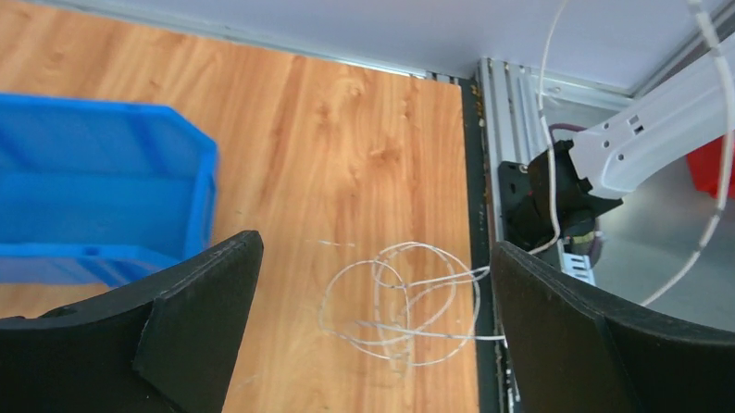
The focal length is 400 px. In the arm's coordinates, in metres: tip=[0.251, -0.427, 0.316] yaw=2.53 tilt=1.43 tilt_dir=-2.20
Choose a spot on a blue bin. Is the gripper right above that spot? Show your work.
Blue bin: pixel (98, 169)
Going straight down, the gripper lands at: (335, 367)
Gap right in the picture ≈ -0.279 m
Gap up in the picture ≈ 0.188 m
Picture right, in the arm's axes = (cos(yaw), sin(yaw)) = (cos(2.53), sin(2.53)) = (-0.819, 0.574)
Picture up, in the arm's axes = (-sin(yaw), cos(yaw)) = (-0.574, -0.819)
Move = gap right * picture right + gap up * picture up = -0.279 * (-0.819, 0.574) + 0.188 * (-0.574, -0.819) = (0.121, -0.314) m
New position = tip + move = (0.251, -0.427) + (0.121, -0.314) = (0.372, -0.741) m
Distance to move = sqrt(0.121^2 + (-0.314)^2) = 0.337 m
Lined up (within 0.02 m)? 0.337 >= 0.02, so no
